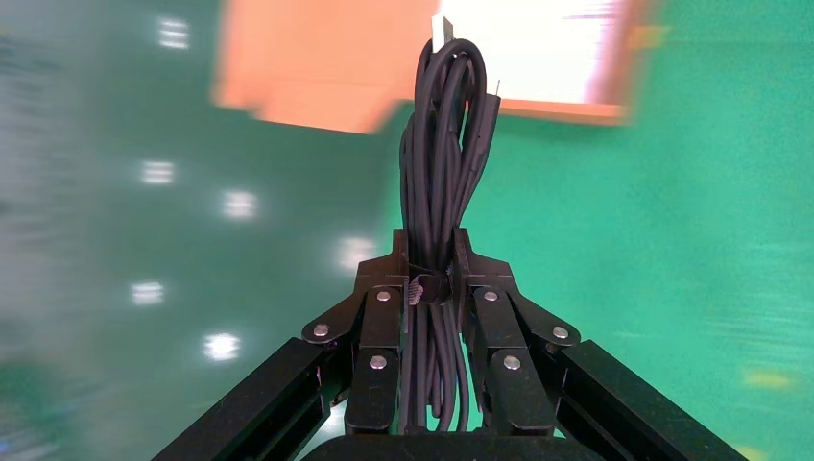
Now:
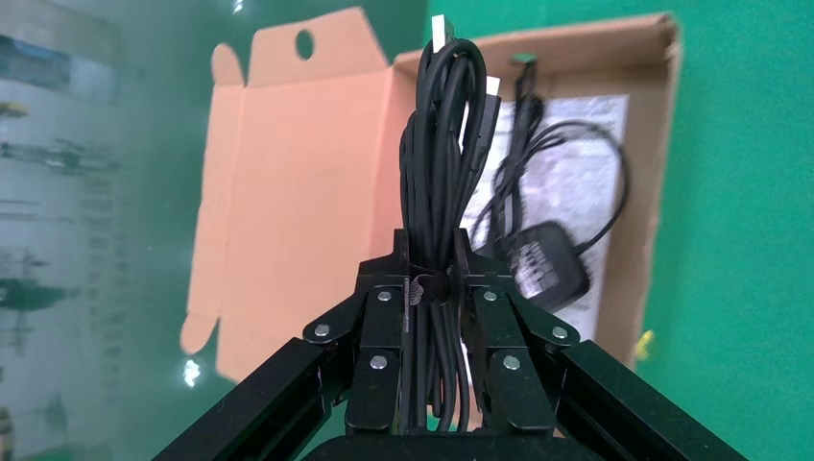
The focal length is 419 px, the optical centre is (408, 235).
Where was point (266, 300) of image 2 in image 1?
[244, 22]
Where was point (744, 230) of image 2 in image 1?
out of view
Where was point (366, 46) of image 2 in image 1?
out of view
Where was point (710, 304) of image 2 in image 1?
out of view
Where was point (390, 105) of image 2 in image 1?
out of view
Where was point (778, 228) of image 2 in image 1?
out of view
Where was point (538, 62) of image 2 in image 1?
out of view
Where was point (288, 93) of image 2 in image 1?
out of view
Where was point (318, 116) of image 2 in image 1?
out of view
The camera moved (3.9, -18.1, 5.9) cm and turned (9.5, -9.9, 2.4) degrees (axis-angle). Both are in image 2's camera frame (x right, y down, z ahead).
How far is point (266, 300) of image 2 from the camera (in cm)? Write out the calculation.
In image 1: (244, 22)
Lens distortion: small
Corrected for the turn = (244, 22) rotated by (-9.5, 9.9, -2.4) degrees = (324, 116)
Disparity in y = 116 − 300 = -184 px
Pixels from centre = 116 − 235 = -119 px
Depth = (focal length × move down − pixels from centre × move ahead) ÷ disparity = (419 × (-18.1) − (-119) × 5.9) ÷ (-184) = (-7583.9 − (-702.1)) ÷ (-184) = -6881.8 ÷ (-184) = 37.4 cm
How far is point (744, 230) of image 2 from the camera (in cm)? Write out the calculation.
In image 1: out of view, so can't triangulate
Depth by eye ≈ 20.6 cm
